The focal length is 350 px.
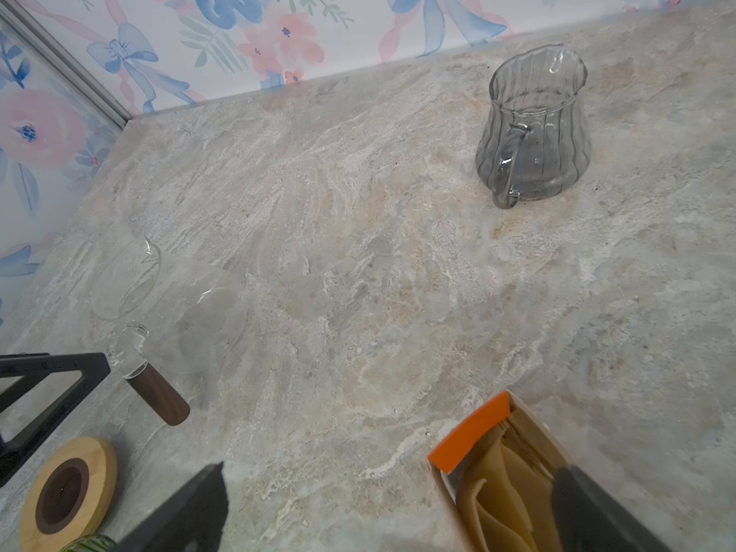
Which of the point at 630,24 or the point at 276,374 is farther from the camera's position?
the point at 630,24

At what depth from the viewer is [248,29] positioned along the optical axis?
57.9 centimetres

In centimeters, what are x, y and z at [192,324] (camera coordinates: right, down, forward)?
(-20.9, 5.5, 43.1)

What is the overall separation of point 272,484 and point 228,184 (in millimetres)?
393

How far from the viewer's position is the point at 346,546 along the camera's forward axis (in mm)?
267

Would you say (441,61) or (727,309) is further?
(441,61)

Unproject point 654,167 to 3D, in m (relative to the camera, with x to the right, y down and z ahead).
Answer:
(0.274, -0.097, 0.317)

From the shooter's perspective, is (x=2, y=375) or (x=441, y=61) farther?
(x=441, y=61)

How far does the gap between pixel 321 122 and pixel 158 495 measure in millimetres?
471

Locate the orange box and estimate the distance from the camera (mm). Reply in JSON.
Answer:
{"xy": [468, 432], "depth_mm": 172}

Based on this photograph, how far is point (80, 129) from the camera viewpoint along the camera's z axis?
0.741 meters

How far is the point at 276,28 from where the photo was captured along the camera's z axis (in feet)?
1.865

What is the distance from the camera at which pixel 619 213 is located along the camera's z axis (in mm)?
309

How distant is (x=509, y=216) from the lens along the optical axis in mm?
348

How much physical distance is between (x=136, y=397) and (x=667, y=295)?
1.754 feet

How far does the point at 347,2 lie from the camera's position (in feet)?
1.685

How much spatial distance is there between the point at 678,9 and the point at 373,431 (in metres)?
0.562

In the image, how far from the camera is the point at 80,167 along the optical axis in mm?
739
